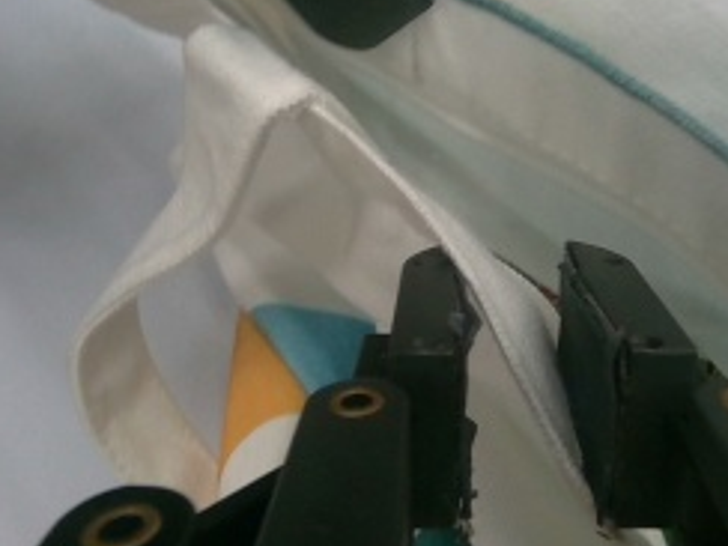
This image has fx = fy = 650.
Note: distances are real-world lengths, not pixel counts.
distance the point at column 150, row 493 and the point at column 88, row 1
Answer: 12 inches
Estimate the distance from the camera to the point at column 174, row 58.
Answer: 11 inches
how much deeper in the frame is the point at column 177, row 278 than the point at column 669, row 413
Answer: 7 inches
